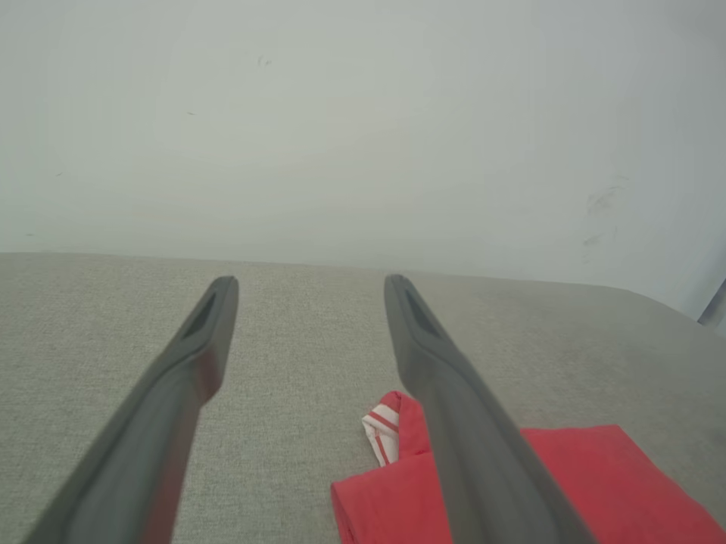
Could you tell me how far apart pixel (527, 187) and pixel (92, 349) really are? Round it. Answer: around 77cm
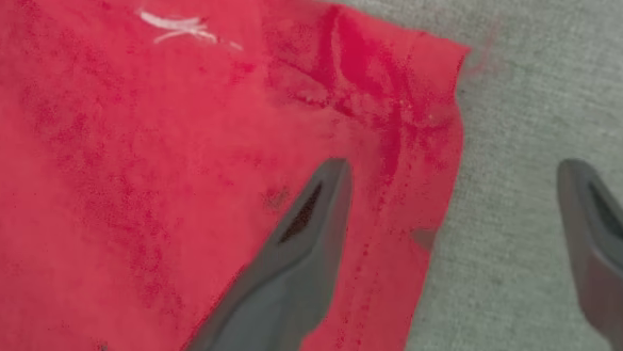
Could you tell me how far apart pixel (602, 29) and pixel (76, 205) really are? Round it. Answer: around 15cm
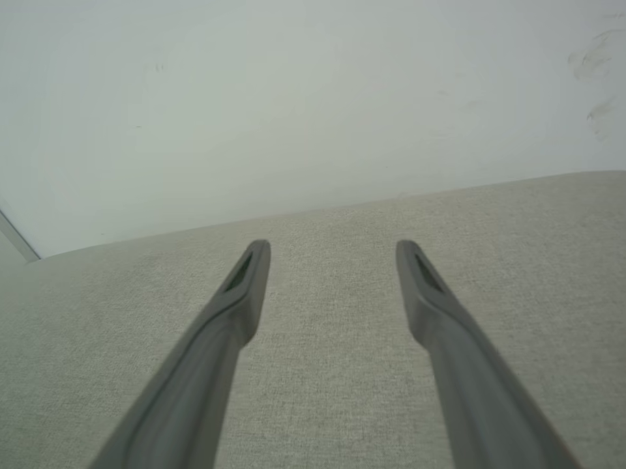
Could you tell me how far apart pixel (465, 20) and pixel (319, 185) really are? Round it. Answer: around 38cm
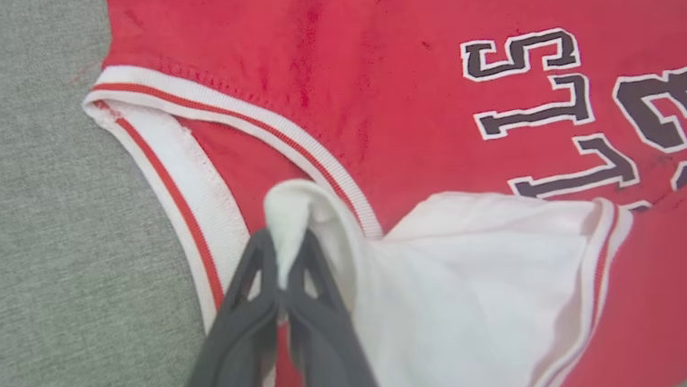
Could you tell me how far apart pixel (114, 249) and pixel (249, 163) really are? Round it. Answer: around 6cm
